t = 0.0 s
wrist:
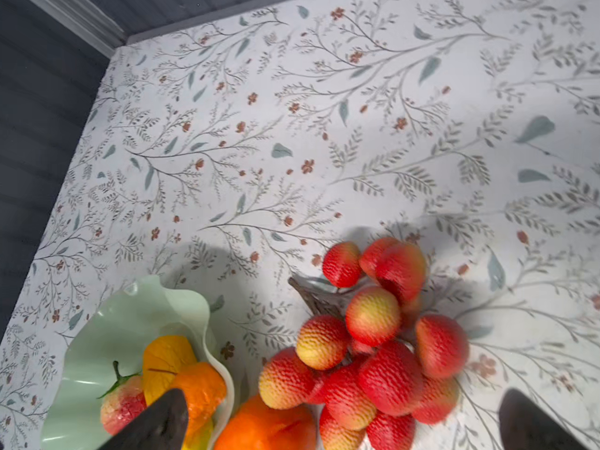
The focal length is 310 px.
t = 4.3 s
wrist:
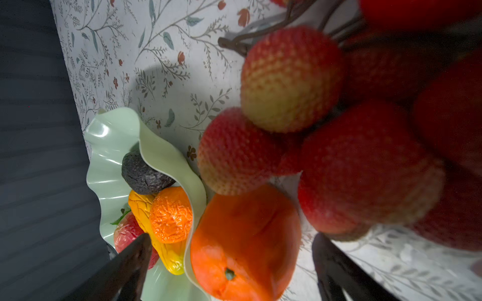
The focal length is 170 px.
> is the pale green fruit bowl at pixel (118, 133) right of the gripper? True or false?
False
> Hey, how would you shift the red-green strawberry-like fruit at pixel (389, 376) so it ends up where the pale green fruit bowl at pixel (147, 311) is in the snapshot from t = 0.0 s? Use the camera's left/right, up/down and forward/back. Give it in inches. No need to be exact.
left 9, up 0, forward 6
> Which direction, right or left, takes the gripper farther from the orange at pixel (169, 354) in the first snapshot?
right
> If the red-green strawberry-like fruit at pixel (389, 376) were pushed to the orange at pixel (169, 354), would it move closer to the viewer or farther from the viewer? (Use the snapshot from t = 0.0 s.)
farther
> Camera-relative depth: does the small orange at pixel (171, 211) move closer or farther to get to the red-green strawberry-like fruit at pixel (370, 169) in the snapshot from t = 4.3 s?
closer
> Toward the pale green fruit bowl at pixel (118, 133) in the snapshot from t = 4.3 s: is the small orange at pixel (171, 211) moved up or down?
up
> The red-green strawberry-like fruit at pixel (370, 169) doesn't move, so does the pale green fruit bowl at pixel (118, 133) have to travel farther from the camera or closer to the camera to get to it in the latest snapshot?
closer
